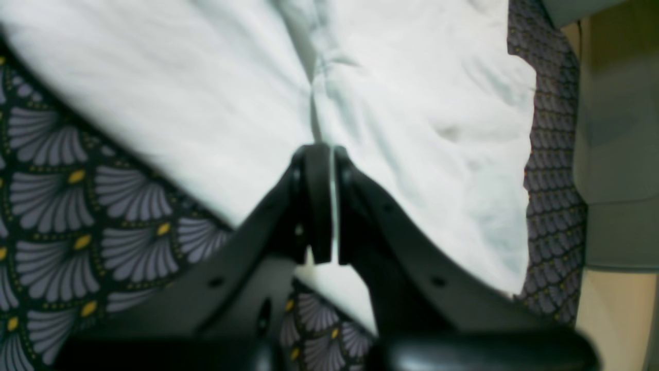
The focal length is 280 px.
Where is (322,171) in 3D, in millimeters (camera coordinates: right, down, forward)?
(-3, -5, 97)

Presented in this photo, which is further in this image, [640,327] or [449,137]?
[640,327]

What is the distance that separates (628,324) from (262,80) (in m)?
0.768

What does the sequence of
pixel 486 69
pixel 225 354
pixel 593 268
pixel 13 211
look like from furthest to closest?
1. pixel 593 268
2. pixel 486 69
3. pixel 13 211
4. pixel 225 354

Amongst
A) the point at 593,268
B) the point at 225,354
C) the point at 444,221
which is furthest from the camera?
the point at 593,268

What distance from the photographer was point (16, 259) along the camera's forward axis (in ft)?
0.328

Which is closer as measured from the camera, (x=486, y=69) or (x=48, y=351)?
(x=48, y=351)

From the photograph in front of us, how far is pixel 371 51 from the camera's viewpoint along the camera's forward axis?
213 millimetres

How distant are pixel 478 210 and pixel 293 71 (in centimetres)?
17.0

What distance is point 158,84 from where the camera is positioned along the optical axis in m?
0.129

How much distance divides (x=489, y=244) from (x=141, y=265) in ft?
0.729

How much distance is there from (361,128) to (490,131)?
0.621 ft

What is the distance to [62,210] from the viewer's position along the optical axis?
10.9 cm

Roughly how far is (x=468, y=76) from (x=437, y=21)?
0.202 ft

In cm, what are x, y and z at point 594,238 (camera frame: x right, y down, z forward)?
(38.5, 7.6, 40.6)

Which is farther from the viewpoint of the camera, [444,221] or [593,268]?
[593,268]

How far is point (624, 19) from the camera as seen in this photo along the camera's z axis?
52.6 centimetres

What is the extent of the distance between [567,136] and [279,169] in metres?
0.479

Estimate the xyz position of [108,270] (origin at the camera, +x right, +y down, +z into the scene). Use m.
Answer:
(-0.091, 0.035, 0.115)

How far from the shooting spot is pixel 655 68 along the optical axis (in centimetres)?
45.5

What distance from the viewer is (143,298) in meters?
0.121

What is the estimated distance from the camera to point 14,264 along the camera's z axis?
3.92 inches

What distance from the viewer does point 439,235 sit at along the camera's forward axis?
201 millimetres
